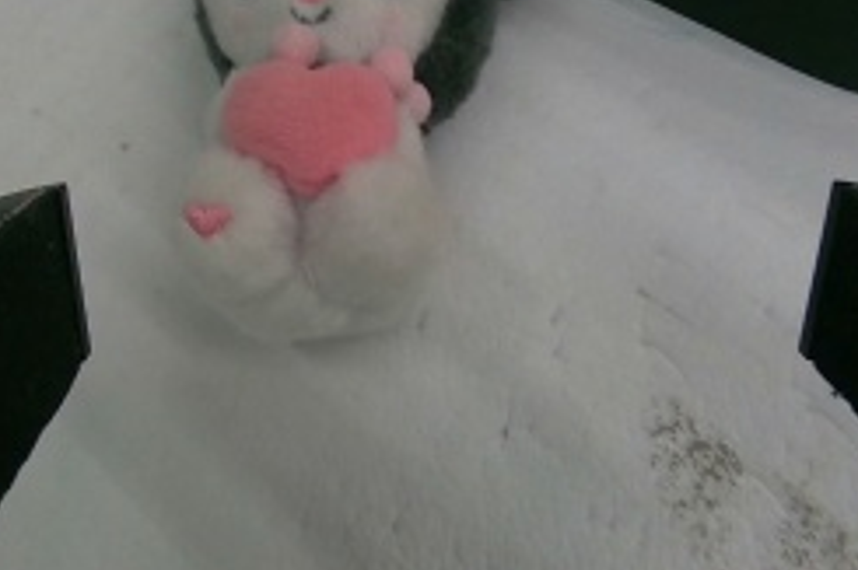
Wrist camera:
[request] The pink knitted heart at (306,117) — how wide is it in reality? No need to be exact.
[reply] 29 mm
